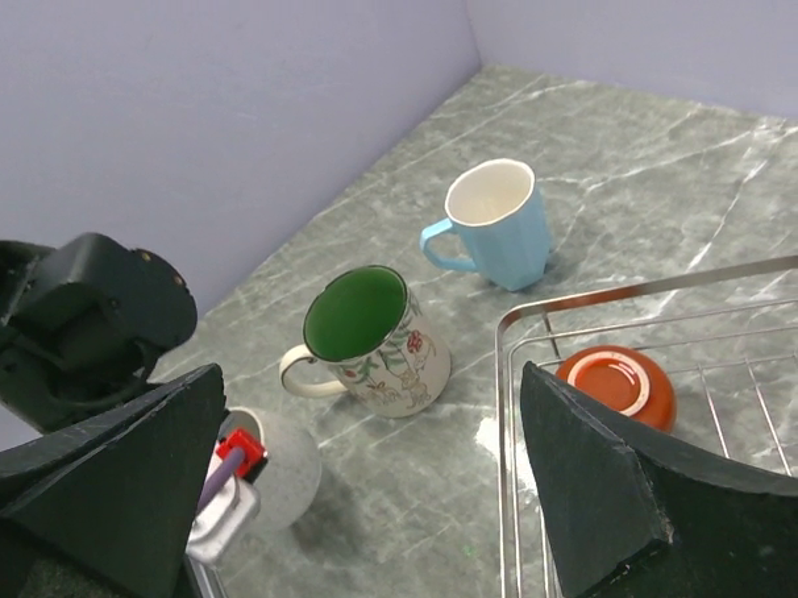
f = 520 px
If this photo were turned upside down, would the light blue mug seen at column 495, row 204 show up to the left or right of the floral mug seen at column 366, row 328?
Left
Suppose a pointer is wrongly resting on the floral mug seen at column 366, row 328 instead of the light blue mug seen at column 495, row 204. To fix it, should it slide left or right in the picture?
Right
